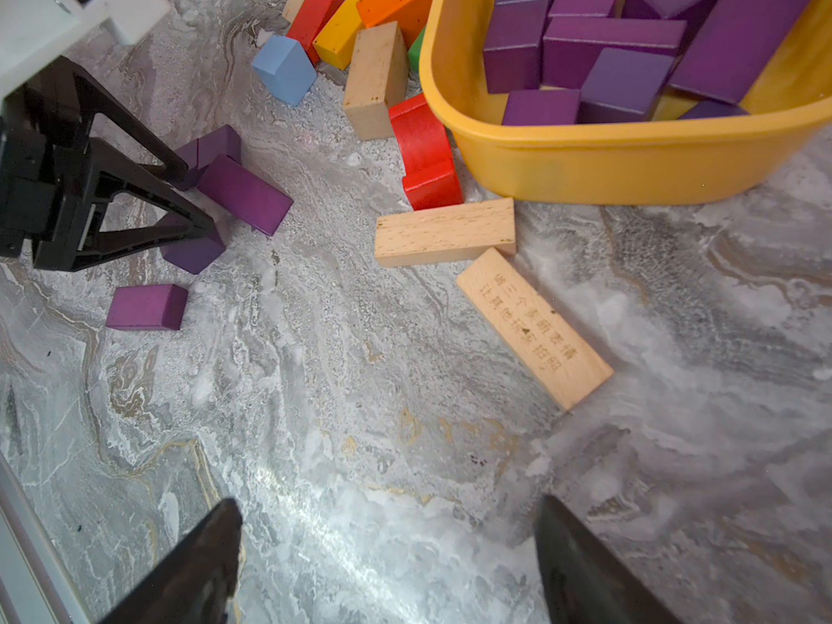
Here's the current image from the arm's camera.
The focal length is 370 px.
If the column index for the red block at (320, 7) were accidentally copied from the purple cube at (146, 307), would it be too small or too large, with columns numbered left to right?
too small

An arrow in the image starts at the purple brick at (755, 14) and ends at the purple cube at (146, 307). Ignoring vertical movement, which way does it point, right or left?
left

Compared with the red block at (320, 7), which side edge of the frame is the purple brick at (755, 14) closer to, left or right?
right

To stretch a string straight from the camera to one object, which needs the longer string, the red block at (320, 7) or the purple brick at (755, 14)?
the red block

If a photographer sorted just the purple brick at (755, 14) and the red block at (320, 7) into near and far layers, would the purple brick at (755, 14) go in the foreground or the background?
the foreground

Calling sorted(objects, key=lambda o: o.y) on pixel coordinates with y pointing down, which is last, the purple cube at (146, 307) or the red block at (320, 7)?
the purple cube

